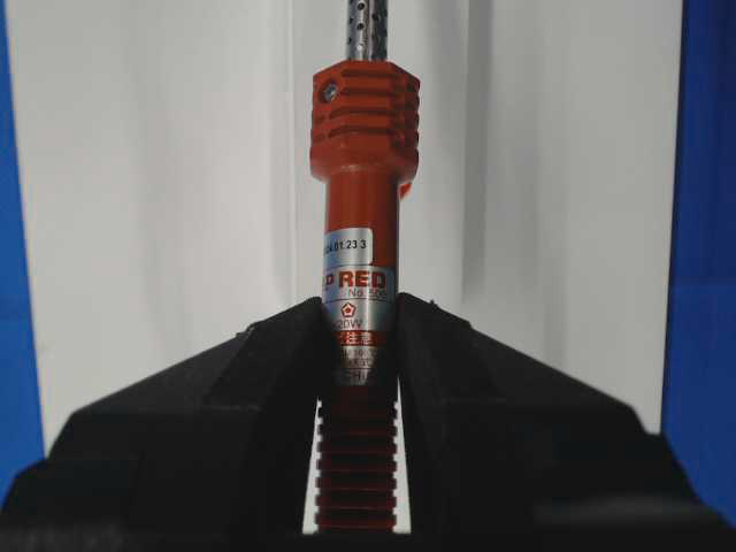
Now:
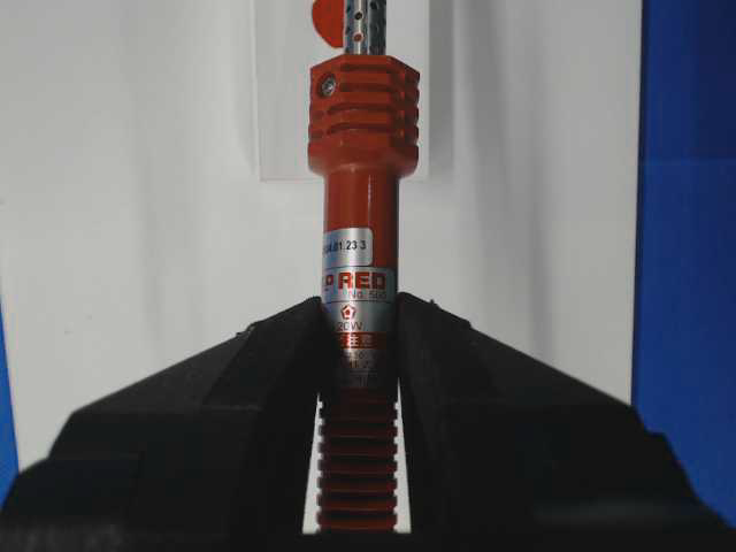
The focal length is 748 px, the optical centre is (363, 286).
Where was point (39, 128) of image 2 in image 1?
[86, 273]
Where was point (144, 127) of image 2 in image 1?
[186, 270]
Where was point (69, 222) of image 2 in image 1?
[114, 361]
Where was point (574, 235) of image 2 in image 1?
[603, 361]
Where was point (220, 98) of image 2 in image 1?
[260, 241]
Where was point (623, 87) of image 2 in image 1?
[656, 219]
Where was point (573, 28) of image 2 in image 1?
[607, 163]
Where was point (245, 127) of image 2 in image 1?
[284, 267]
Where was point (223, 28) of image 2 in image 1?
[264, 174]
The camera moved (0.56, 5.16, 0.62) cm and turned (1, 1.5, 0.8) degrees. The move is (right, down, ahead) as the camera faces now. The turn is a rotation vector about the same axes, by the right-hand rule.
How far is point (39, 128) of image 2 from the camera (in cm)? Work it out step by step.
In image 1: (86, 273)
Lens distortion: small
With the camera's turn undone = (86, 273) rotated by (-1, -1.5, -0.8) degrees = (63, 290)
Disparity in y = 290 - 128 = 162 px
Pixels from centre = 290 - 286 = 4 px
Depth = (focal length * move down - pixels from centre * move ahead) / disparity = (748 * 5.16 - 4 * 0.62) / 162 = (3859.68 - 2.48) / 162 = 3857.2 / 162 = 23.8 cm
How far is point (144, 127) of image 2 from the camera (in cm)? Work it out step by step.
In image 1: (186, 270)
Lens distortion: small
With the camera's turn undone = (186, 270) rotated by (-1, -1.5, -0.8) degrees = (165, 286)
Disparity in y = 286 - 127 = 159 px
Pixels from centre = 286 - 286 = 0 px
Depth = (focal length * move down - pixels from centre * move ahead) / disparity = (748 * 5.16 - 0 * 0.62) / 159 = (3859.68 - 0) / 159 = 3859.68 / 159 = 24.3 cm
